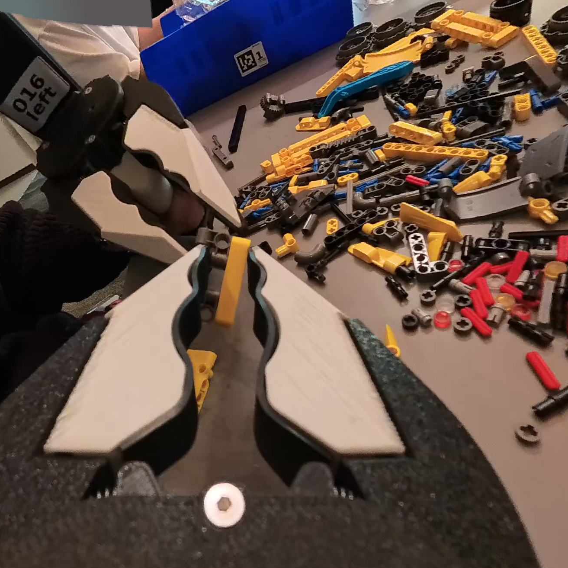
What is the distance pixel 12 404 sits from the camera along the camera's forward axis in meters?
0.064

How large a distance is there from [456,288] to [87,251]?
33.0 cm

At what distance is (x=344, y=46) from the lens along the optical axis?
0.429 m

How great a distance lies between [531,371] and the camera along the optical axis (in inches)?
6.37

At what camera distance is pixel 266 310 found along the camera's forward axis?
102 mm

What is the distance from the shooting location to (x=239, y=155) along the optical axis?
0.379 m

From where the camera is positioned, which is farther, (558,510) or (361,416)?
(558,510)

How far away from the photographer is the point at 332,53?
0.465m

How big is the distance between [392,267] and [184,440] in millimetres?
166

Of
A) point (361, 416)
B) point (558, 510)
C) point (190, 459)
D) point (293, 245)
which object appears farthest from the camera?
point (293, 245)

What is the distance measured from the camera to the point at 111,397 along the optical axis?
0.223 ft

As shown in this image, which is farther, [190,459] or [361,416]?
[190,459]

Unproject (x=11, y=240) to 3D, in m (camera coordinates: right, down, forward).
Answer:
(-0.286, -0.046, 0.326)

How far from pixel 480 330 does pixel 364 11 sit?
0.543 metres

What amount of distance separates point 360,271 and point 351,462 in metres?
0.167

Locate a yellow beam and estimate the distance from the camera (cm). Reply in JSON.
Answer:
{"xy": [232, 284], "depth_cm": 14.6}

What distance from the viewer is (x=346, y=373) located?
0.082m

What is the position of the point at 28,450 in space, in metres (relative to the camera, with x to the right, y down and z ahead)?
(-0.046, 0.030, 0.057)
